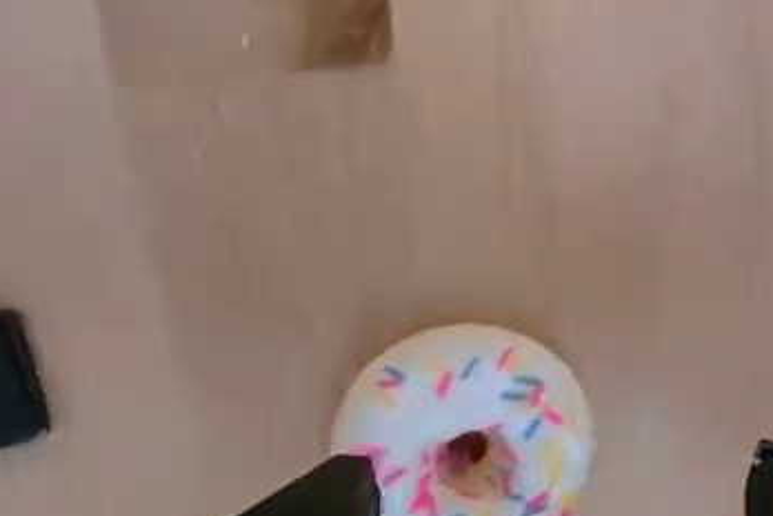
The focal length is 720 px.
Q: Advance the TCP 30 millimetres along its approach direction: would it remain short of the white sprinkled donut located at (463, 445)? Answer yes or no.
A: No.
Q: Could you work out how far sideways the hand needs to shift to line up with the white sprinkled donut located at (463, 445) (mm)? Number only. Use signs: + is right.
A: -16
